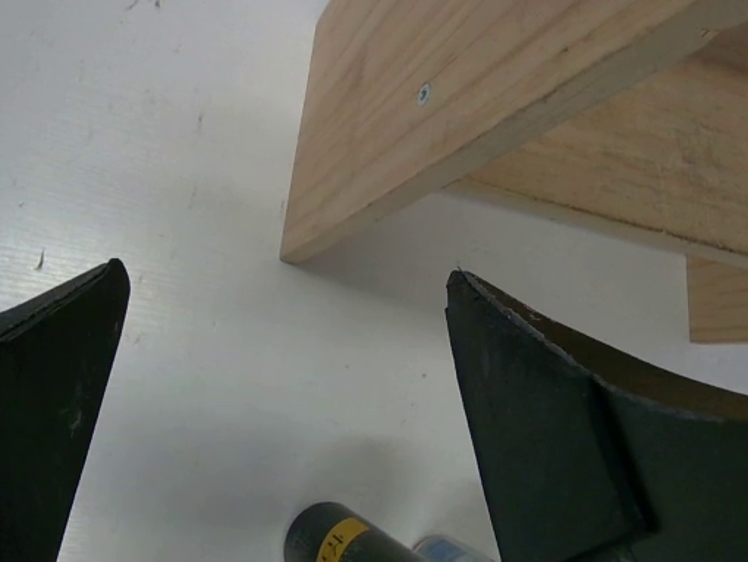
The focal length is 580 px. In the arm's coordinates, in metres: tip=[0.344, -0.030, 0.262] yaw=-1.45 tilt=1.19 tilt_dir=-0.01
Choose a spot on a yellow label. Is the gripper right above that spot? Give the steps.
Yellow label: at (346, 528)
Spot straight below the gripper: (180, 341)
Offset right in the picture ≈ 0.093 m
Offset up in the picture ≈ -0.104 m
Picture right, in the arm's axes = (cos(yaw), sin(yaw)) = (cos(-1.45), sin(-1.45)) = (0.121, -0.993)
Picture up, in the arm's axes = (-sin(yaw), cos(yaw)) = (0.993, 0.121)
Move = offset right · picture right + offset up · picture up = 0.093 · (0.121, -0.993) + (-0.104) · (0.993, 0.121) = (-0.092, -0.105) m
New position = tip + move = (0.344, -0.030) + (-0.092, -0.105) = (0.252, -0.135) m
Distance to move = √((-0.092)² + (-0.105)²) = 0.140 m
Lined up (within 0.02 m)? 0.140 ≥ 0.02, so no
